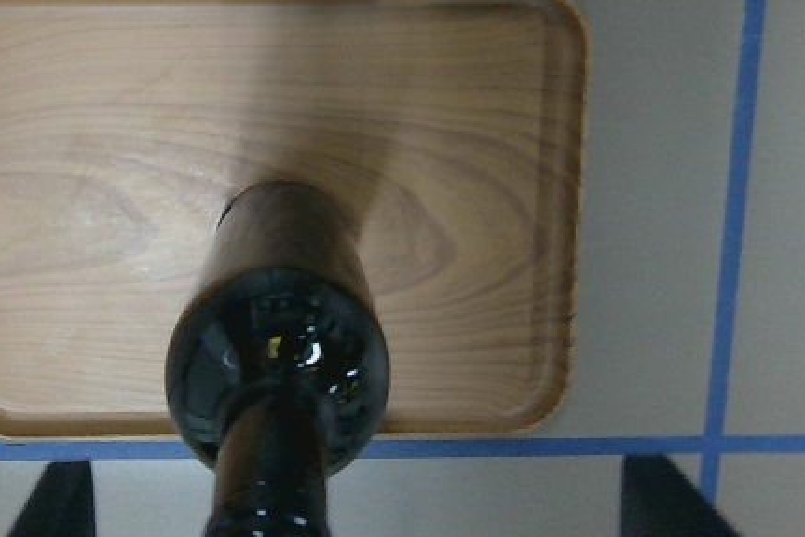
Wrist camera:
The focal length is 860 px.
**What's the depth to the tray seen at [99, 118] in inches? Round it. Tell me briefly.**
Roughly 16 inches.

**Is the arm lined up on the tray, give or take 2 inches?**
no

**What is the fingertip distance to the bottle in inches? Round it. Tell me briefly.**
4 inches.

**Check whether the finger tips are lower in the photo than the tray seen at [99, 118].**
Yes.

